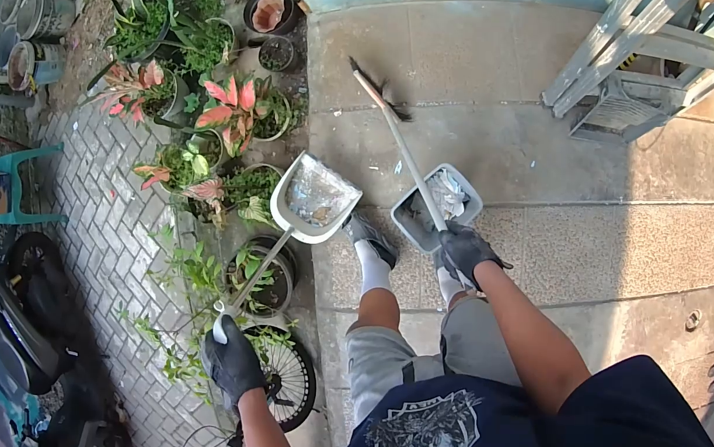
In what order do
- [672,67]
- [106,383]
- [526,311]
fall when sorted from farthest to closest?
[106,383]
[672,67]
[526,311]

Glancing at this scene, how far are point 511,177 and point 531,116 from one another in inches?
9.53

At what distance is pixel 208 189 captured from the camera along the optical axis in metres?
1.11

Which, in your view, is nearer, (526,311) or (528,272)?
(526,311)

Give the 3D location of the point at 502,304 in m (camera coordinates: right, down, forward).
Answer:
(0.211, 0.119, 0.486)

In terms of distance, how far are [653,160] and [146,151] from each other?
2.35m

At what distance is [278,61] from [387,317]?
1050 mm

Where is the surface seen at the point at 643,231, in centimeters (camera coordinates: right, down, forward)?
(116.8, 3.7, 112.6)

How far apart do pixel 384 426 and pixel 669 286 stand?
61.81 inches

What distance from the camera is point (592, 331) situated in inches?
49.31

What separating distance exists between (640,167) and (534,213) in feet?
1.72

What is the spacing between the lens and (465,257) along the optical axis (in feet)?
1.81

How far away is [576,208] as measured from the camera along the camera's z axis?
118.7 centimetres

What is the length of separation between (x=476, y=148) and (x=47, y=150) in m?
2.67

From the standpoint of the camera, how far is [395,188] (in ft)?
4.31

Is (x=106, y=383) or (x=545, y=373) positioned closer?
(x=545, y=373)

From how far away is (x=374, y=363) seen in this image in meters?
0.70

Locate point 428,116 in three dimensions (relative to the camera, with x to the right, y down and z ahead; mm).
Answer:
(262, -391, 1263)

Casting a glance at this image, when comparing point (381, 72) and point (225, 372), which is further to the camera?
point (381, 72)

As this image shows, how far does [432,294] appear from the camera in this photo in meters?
1.36

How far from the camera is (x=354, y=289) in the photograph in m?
1.40

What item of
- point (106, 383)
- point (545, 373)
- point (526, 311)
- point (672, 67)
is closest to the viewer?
point (545, 373)

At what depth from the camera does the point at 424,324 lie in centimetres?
138.1
